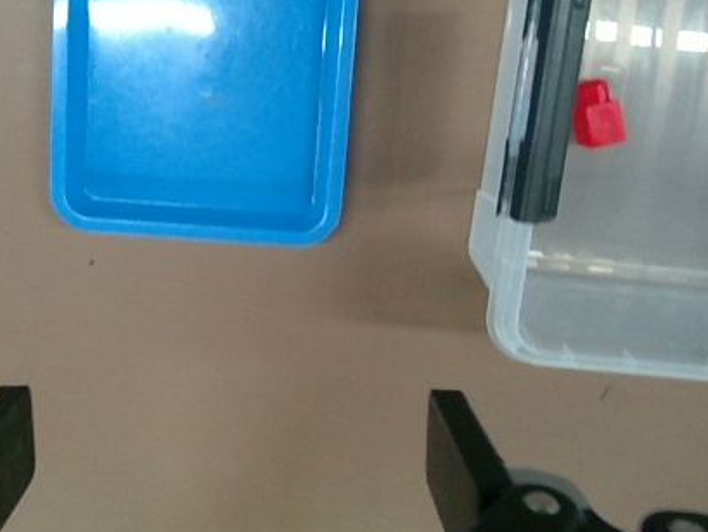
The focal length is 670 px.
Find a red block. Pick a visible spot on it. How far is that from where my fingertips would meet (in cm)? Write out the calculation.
Where the fingertips would meet: at (229, 429), depth ~ 16.4 cm
Red block: at (599, 115), depth ~ 57.9 cm
Forward = object depth - fingertip depth = 57.9 - 16.4 = 41.5 cm
Right of the fingertips ~ 29.4 cm
Down from the fingertips ~ -11.4 cm
Straight-line distance = sqrt(forward**2 + right**2 + down**2) = sqrt(41.5**2 + 29.4**2 + (-11.4)**2) = 52.1 cm
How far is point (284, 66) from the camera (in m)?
0.615
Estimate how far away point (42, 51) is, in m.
0.617
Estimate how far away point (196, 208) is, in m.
0.633
